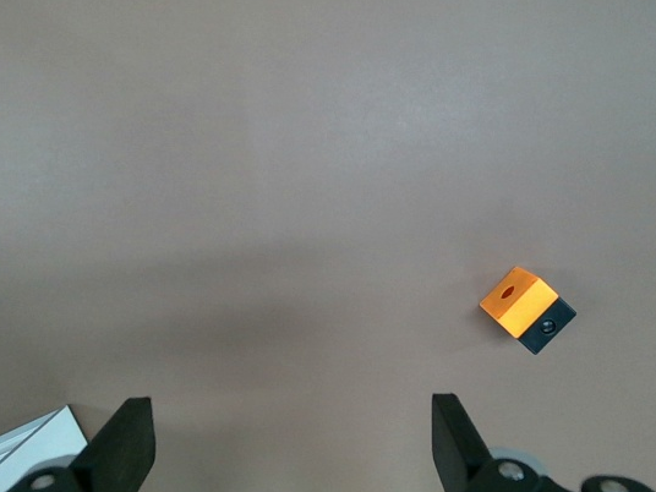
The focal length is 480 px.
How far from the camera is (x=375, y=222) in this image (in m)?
0.618

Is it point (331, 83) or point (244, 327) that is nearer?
point (331, 83)

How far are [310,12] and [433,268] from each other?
0.362 m

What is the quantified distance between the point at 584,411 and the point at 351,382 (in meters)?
0.323

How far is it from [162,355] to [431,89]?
1.648 feet

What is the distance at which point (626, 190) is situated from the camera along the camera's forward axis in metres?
0.607

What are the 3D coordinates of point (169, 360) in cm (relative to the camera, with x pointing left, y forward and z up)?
(21.8, 65.3, -15.7)

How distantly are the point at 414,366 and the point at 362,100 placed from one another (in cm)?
35.9

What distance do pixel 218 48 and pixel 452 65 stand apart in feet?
0.966

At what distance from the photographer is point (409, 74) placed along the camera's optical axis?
0.588 m

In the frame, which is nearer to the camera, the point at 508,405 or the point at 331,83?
the point at 331,83

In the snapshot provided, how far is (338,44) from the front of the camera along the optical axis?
0.583m

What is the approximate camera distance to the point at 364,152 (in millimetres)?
604

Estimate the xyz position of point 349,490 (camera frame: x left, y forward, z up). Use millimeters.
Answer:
(-30, 681, -347)

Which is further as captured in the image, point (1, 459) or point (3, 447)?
point (3, 447)

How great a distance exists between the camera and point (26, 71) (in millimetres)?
593

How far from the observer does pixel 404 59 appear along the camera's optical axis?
585 mm

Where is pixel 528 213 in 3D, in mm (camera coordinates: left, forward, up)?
(-260, 614, 42)

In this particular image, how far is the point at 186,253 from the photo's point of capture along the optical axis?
0.629 metres

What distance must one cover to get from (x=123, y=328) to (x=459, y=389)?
0.468 m

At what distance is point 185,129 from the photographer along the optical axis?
0.603 m
